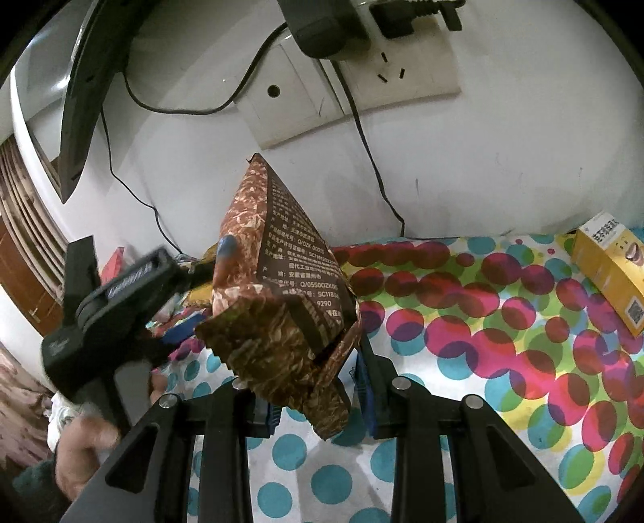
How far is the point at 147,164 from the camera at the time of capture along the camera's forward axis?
312 mm

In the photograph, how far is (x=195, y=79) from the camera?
170mm

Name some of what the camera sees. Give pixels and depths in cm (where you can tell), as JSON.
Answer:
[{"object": "yellow box", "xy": [607, 269]}, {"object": "brown printed snack bag", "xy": [290, 297]}, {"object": "dotted cloth", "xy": [483, 362], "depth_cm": 11.8}]

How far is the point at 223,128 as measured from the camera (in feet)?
0.696

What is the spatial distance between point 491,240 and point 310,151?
180 millimetres

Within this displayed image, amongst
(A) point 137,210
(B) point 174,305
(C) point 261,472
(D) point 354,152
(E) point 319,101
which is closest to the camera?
(C) point 261,472

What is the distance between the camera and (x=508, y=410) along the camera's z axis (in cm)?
8.9

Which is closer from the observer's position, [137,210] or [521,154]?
[521,154]

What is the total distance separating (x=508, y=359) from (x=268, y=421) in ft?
0.444

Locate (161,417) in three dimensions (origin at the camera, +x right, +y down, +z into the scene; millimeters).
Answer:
(-48, 44, 53)

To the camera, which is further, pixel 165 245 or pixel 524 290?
pixel 165 245

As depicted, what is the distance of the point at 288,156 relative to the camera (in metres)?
0.216

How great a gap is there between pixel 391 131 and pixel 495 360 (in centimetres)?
17.6

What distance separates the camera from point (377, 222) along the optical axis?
236mm

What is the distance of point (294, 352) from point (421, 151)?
0.584ft

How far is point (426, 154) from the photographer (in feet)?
0.547

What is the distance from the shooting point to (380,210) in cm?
22.4

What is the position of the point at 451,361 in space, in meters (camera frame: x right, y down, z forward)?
(0.079, 0.055, 0.129)
